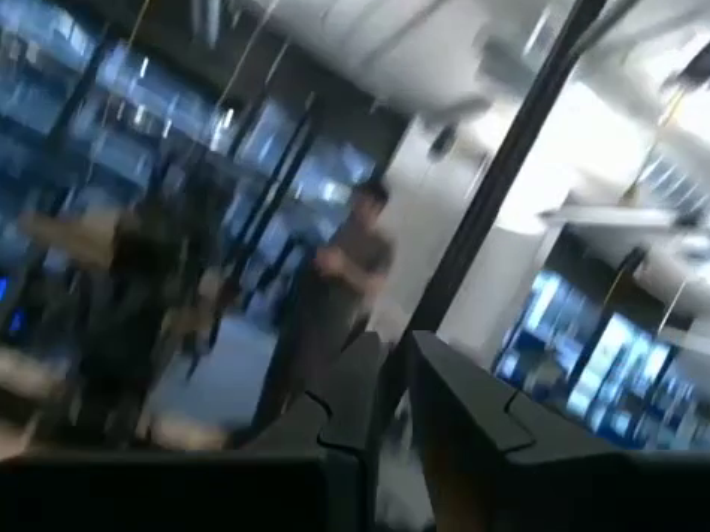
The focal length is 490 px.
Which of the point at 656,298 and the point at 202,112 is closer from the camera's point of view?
the point at 202,112

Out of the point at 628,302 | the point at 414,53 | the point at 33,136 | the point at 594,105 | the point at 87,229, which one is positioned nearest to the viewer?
the point at 87,229

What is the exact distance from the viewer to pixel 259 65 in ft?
12.311

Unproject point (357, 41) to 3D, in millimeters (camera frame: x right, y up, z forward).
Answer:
(20, 1511, 3253)

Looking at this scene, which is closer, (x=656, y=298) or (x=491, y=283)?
(x=491, y=283)

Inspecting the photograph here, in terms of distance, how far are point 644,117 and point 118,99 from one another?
3661 millimetres

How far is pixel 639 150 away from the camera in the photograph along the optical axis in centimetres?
285.4

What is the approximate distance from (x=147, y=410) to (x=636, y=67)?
8.909 feet

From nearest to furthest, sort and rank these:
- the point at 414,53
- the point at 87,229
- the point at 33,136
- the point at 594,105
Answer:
the point at 87,229, the point at 594,105, the point at 414,53, the point at 33,136

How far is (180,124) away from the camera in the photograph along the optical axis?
3.796 m

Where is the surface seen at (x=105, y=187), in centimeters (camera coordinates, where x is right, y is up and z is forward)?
(-195.2, 61.3, 377.6)

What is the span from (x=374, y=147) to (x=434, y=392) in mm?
3697

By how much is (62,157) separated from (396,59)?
2672mm

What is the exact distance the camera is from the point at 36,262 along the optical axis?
189.8 cm

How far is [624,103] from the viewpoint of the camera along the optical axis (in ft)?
8.666

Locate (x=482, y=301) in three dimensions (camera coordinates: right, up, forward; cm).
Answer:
(98.5, -27.3, 375.6)

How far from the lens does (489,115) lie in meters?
3.202

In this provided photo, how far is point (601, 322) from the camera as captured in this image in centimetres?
408.2

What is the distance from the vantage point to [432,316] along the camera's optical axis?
739mm

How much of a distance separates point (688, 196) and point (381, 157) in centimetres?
202.2

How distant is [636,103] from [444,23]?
114.3 centimetres

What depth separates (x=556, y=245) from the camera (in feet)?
13.189
